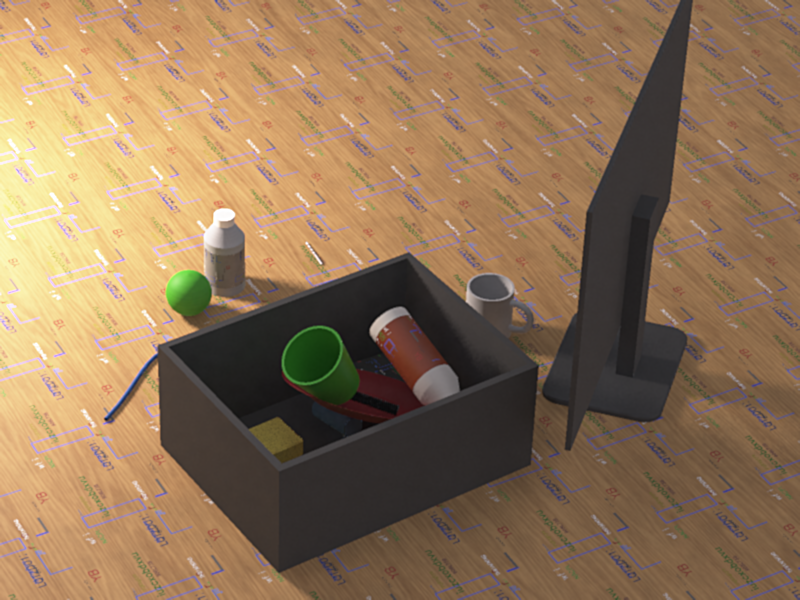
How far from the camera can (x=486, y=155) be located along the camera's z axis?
4032 mm

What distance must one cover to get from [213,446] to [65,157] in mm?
864

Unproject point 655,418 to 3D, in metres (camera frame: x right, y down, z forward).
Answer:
(0.352, 0.163, 3.505)

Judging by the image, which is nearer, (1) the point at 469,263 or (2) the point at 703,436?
(2) the point at 703,436

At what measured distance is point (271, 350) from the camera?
3.448m

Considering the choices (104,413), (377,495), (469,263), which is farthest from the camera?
(469,263)

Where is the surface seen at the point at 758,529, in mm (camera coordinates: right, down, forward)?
(470, 301, 3336)

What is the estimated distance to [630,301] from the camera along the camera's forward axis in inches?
137.61

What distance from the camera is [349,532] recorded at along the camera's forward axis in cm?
327.8

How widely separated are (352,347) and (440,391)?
0.232m

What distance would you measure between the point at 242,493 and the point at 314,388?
163mm

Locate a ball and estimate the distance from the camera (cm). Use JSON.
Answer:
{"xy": [188, 292], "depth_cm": 362.4}

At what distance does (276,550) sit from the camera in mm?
3221

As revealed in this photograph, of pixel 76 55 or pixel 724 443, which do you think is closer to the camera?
pixel 724 443

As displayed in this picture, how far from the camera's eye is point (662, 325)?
3.670 metres

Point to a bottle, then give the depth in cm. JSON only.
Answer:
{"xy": [414, 356], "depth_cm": 336.9}

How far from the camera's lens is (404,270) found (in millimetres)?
3519

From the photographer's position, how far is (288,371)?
328.5cm

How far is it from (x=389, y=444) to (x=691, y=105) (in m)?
1.172
